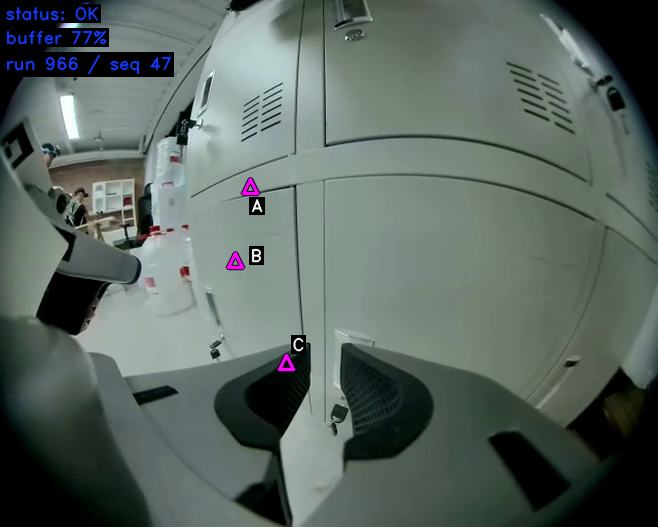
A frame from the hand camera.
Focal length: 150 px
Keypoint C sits 77 mm from the camera.
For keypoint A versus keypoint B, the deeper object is keypoint B.
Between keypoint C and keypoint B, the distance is 172 mm.
